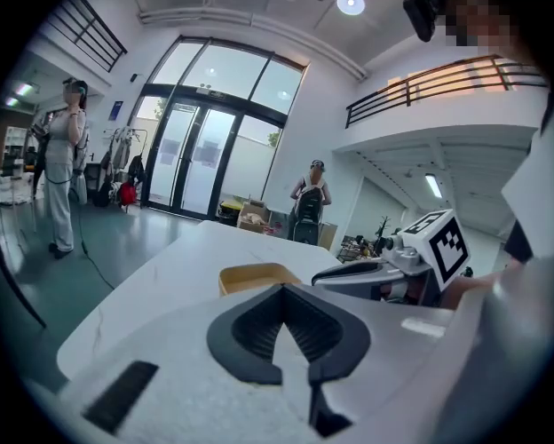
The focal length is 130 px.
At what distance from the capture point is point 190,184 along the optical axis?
2.40 meters

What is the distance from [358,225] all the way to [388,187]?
5.420ft

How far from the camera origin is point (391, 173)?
2.93m

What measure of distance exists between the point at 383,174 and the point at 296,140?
2856 millimetres

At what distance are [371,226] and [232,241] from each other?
4.44 metres

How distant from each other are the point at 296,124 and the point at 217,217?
258.2 centimetres

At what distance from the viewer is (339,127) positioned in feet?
8.43

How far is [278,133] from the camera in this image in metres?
2.57

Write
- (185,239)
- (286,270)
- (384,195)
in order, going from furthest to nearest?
(384,195) → (185,239) → (286,270)

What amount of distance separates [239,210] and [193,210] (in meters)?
1.10

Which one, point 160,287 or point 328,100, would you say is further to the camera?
point 328,100

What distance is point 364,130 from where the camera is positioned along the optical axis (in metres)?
1.84

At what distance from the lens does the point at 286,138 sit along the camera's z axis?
2478 millimetres

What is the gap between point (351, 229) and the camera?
3460 mm

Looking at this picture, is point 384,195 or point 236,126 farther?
point 384,195

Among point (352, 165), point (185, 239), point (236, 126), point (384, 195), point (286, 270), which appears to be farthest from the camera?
point (384, 195)

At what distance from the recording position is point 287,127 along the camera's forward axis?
7.929 feet

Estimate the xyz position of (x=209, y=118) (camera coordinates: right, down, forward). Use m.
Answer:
(-1.374, -2.120, 2.168)

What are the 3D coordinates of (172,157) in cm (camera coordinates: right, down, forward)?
(-208.8, -128.6, 213.1)

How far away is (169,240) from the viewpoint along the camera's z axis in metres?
1.61

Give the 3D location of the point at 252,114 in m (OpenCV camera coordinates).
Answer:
(-0.512, -2.259, 2.330)

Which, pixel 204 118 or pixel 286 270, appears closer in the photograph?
pixel 286 270

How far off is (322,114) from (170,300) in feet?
11.89
